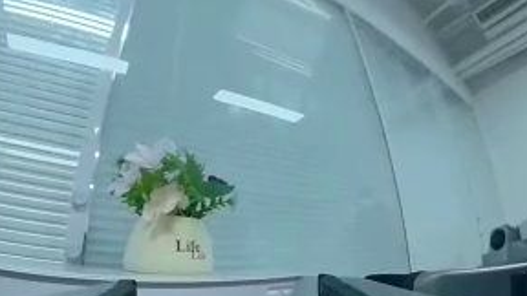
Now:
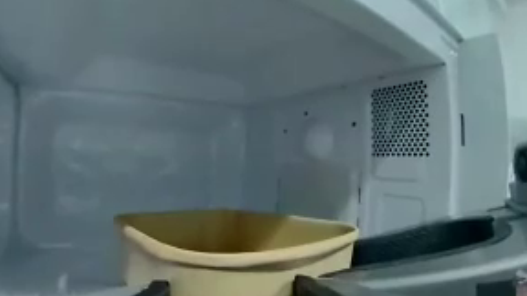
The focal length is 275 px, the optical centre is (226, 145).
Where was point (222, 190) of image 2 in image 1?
out of view
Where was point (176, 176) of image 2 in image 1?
out of view
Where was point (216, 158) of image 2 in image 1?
out of view
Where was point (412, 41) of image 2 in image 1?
out of view
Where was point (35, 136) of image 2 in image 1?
out of view
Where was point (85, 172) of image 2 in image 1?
out of view
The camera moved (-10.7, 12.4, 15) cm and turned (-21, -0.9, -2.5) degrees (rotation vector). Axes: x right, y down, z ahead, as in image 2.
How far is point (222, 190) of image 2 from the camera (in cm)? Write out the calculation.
Same point in image 1: out of view, so can't triangulate
Estimated depth ~ 36.7 cm
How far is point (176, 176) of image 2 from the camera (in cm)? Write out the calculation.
Same point in image 1: out of view, so can't triangulate
Estimated depth ~ 34.0 cm
